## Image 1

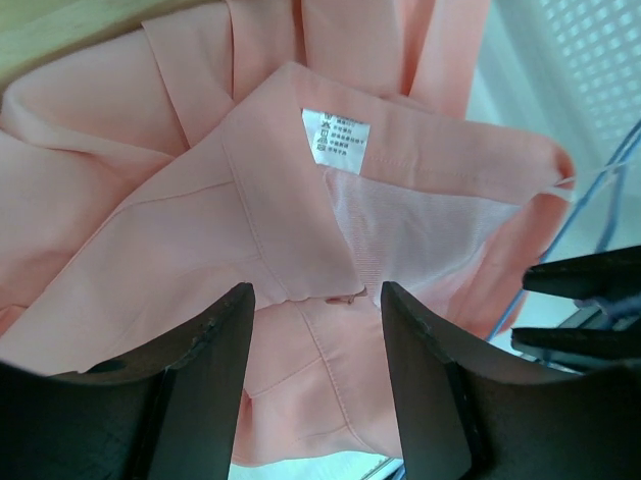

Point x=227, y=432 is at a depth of 11 centimeters.
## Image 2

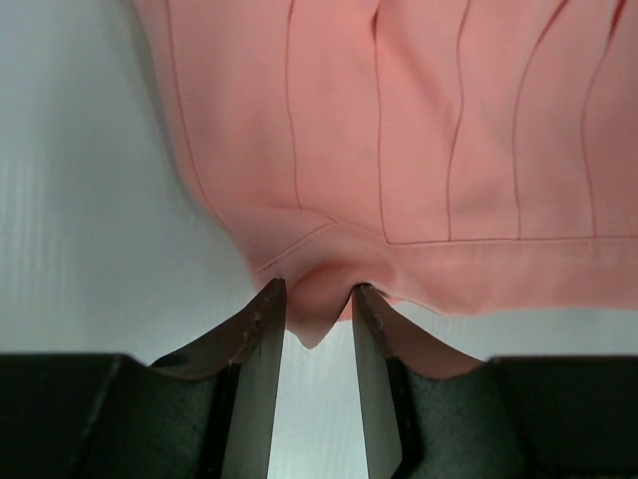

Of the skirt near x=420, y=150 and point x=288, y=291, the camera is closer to point x=288, y=291.
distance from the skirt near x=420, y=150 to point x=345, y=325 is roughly 10 centimeters
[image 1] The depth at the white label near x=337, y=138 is 21 centimeters.
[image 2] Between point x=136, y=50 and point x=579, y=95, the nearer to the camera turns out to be point x=136, y=50.
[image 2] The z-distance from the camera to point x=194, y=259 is 17 centimeters.
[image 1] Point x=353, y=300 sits 22 centimeters from the camera.
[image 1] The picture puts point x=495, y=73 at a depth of 31 centimeters.
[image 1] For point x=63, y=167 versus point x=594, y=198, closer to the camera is point x=63, y=167.
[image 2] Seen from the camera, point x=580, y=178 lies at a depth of 22 centimeters.
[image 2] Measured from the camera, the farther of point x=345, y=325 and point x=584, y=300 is point x=584, y=300.
